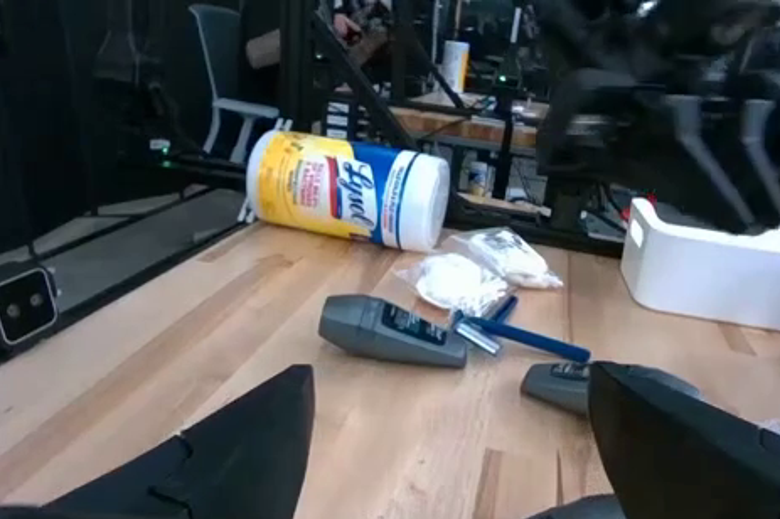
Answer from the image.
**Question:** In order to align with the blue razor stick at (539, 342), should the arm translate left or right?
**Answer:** right

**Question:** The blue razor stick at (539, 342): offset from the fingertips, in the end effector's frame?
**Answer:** 94mm right, then 134mm down, then 307mm forward

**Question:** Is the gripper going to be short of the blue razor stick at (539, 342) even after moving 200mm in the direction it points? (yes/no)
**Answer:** Yes

